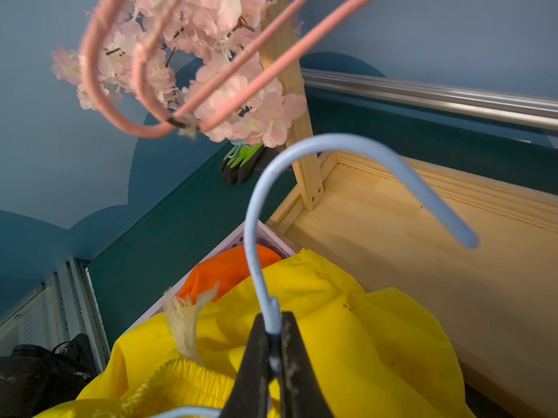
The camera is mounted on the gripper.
Q: I'd like the distance from the camera to the spot at (227, 227). Use m.
A: 0.504 m
Q: Camera distance of the spot at (444, 102) in m?
A: 0.440 m
Q: Give me the depth of the spot at (60, 209). Use m.
A: 0.513 m
Q: As seen in the photo, which lies farther from the camera: the spot at (470, 218) or the spot at (77, 326)?
A: the spot at (77, 326)
Q: If I drew a straight line from the spot at (374, 80) to the spot at (444, 102), how long would it be in m?
A: 0.148 m
Q: For the log: distance between the spot at (470, 218) and the spot at (77, 326) in m?
A: 0.713 m
Q: Which one is closer to the lens, the spot at (374, 80) or the spot at (369, 352), in this image?
A: the spot at (369, 352)
